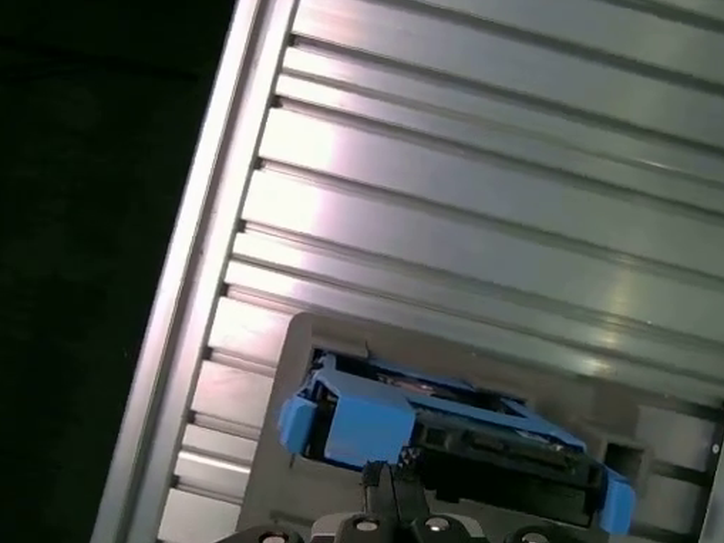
**Compute the norm of the vector from the spot at pixel x=56, y=439 to the spot at pixel x=315, y=114.
(A) 105.8 cm
(B) 222.4 cm**
A

**how about the spot at pixel x=56, y=439, is it farther than 70 cm from the camera
(A) Yes
(B) No**
A

**How far off is the spot at pixel x=315, y=114 from whoever took this picture?
(A) 34.5 cm
(B) 21.5 cm**
A

**Of the spot at pixel x=175, y=14 and the spot at pixel x=379, y=285, which has the smaller depth?
(A) the spot at pixel x=175, y=14
(B) the spot at pixel x=379, y=285**
B

**Depth estimate for the spot at pixel x=700, y=248, please.
(A) 76.1 cm
(B) 166.2 cm
(C) 34.9 cm
(D) 16.0 cm**
C

**I need to know: is the spot at pixel x=9, y=162 nearer the camera than the spot at pixel x=418, y=172 is?
(A) No
(B) Yes**
A

**how far is the spot at pixel x=700, y=248 from the spot at pixel x=418, y=172 in real life
(A) 18.2 cm
(B) 145.4 cm
(C) 72.7 cm
(D) 36.4 cm**
A

